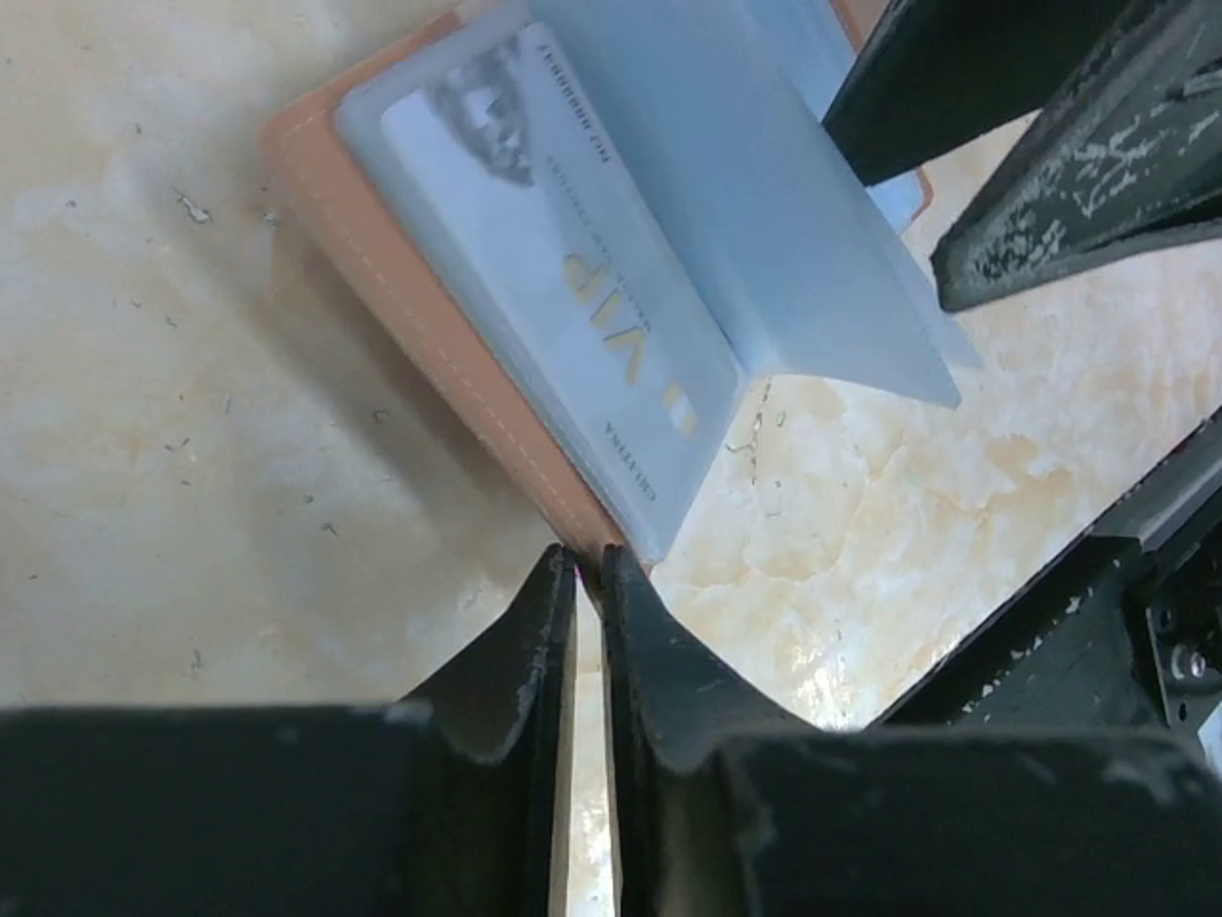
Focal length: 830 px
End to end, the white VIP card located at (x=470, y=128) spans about 3 in.
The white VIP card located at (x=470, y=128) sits 5 in from the camera.
